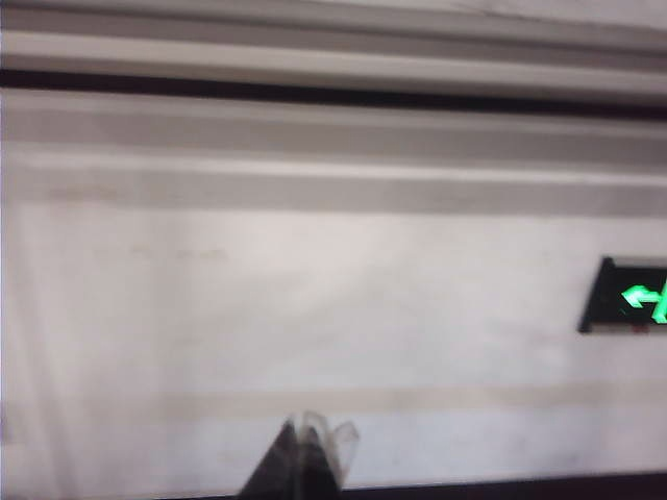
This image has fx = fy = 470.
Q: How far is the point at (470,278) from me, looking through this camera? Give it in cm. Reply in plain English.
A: Relative to the camera, the point at (470,278) sits at a depth of 49.2 cm.
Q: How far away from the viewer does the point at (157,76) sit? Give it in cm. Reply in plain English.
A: The distance between the lens and the point at (157,76) is 35.3 cm.
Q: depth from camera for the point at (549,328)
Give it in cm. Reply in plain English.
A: Relative to the camera, the point at (549,328) sits at a depth of 53.9 cm.
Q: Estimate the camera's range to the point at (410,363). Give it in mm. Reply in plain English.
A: The camera sees the point at (410,363) at a depth of 537 mm.
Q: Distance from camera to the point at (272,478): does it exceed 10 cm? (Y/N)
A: Y
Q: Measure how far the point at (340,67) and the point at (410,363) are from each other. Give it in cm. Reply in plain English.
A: The point at (340,67) and the point at (410,363) sit about 33.1 cm from each other.
